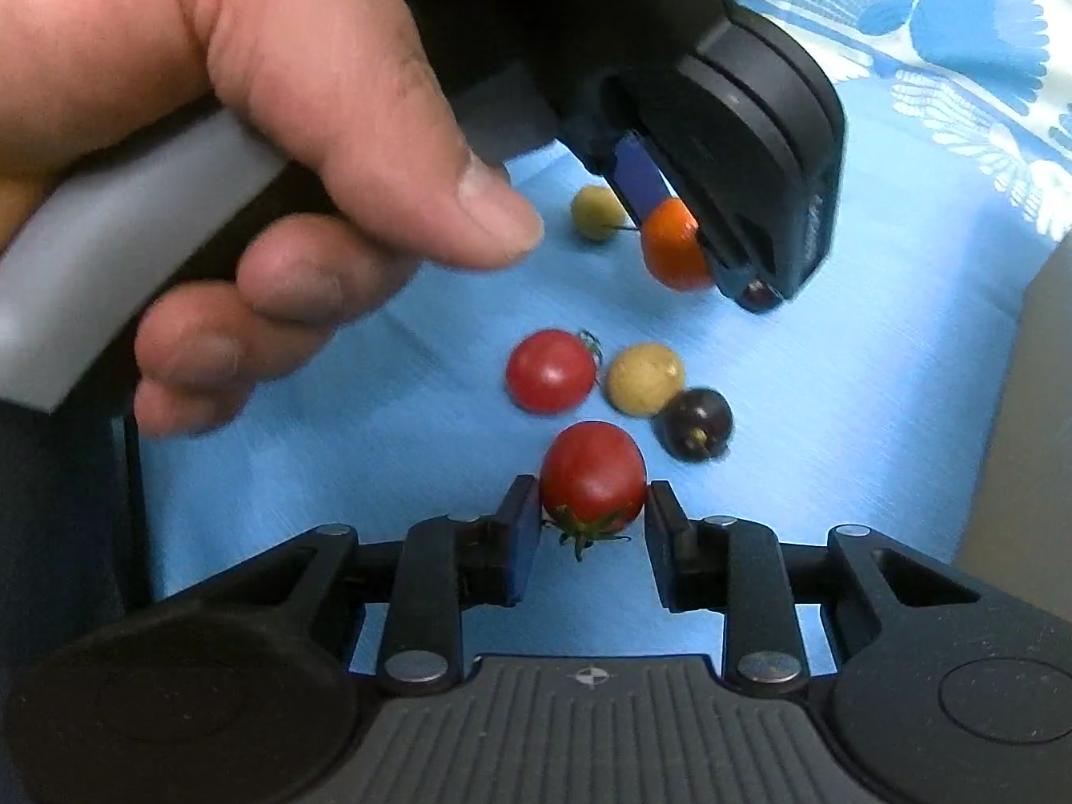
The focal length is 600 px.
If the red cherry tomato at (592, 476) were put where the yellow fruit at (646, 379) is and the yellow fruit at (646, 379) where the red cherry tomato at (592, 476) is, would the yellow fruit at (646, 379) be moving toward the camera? Yes.
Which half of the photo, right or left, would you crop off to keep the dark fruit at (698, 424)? Left.
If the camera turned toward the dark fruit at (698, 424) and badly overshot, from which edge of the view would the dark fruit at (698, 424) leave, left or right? Left.
